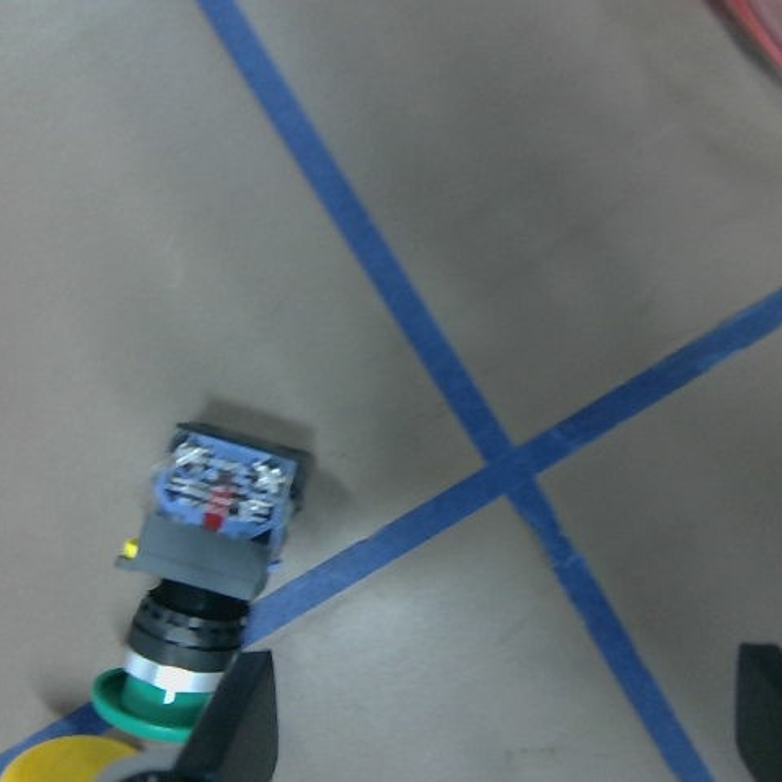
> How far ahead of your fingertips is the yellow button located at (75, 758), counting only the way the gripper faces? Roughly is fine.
4 cm
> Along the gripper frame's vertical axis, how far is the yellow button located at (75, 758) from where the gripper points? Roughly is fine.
5 cm down
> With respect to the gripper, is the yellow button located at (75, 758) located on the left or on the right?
left
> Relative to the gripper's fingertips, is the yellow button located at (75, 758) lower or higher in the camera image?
lower
